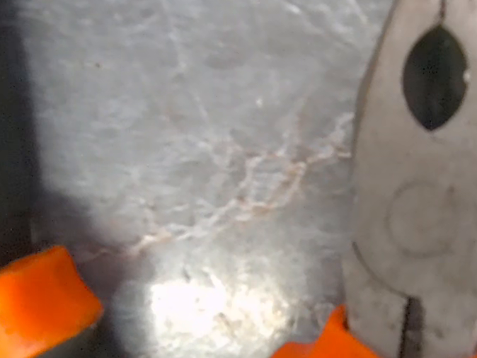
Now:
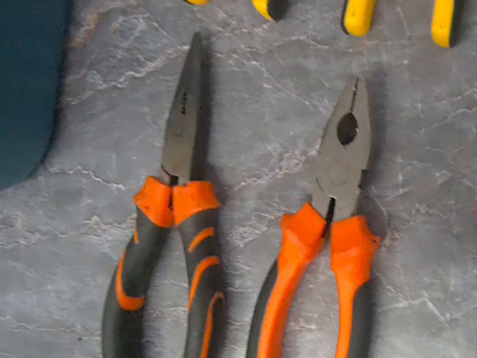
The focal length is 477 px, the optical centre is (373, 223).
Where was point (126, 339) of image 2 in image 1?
out of view
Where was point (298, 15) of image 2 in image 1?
out of view
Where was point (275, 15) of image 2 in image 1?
out of view
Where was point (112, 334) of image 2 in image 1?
out of view
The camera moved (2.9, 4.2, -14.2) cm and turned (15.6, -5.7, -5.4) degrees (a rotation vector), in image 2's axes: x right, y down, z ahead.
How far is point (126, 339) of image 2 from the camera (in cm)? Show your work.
In image 1: out of view, so can't triangulate
Depth by eye ≈ 23.0 cm
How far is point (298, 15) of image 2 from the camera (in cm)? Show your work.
In image 1: out of view, so can't triangulate
Depth by eye ≈ 22.8 cm
